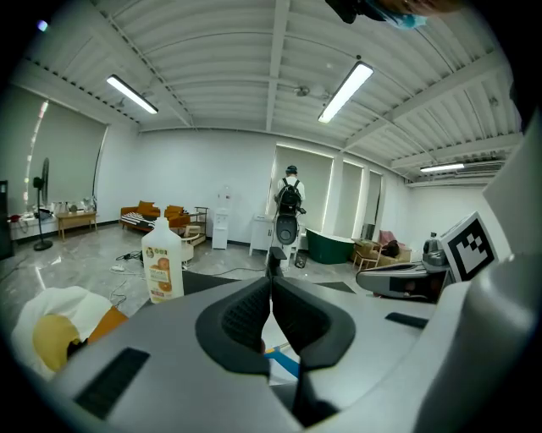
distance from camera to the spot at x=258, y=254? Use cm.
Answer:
Somewhere near 285.0 cm.
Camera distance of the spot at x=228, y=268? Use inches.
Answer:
80.1 in from the camera.
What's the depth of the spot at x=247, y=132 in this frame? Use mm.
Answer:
Depth: 3043 mm.
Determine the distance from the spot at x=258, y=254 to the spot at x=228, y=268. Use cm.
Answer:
roughly 93.2 cm
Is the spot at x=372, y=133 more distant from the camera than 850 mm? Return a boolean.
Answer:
true
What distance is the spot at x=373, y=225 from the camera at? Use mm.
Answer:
Depth: 3799 mm.
